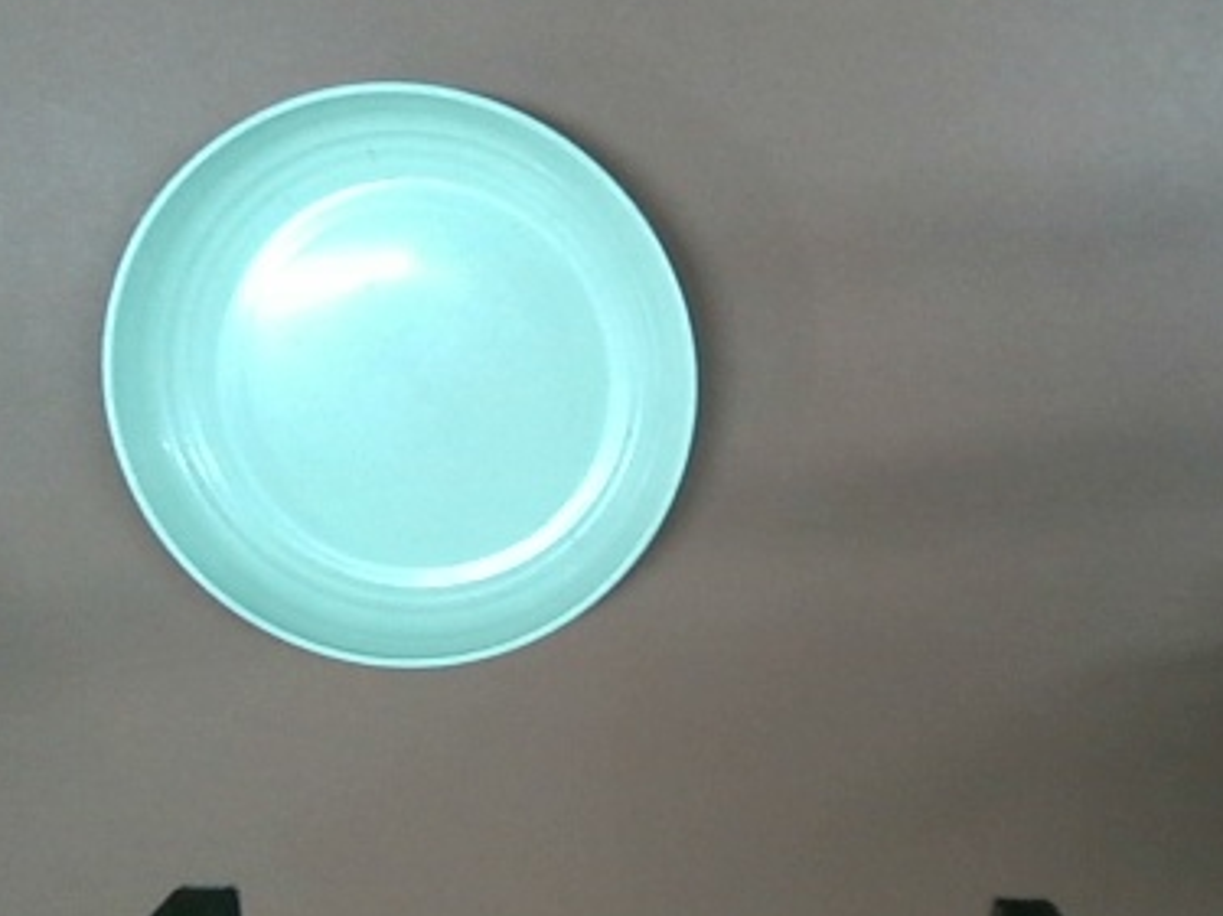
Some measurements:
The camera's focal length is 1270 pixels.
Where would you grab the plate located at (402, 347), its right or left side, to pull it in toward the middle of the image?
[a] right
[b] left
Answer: a
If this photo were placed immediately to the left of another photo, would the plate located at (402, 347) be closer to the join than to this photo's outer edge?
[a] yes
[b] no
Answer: b
